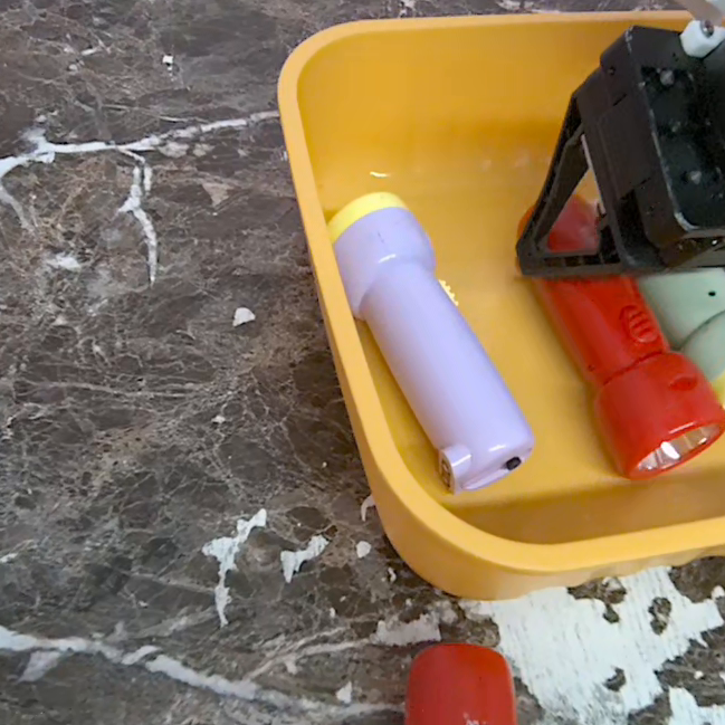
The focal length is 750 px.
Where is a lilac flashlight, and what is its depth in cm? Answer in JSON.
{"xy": [441, 368], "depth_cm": 29.4}
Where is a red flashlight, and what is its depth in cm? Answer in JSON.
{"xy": [657, 409], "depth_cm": 29.0}
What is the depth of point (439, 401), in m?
0.290
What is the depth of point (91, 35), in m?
0.413
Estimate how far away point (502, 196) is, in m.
0.386
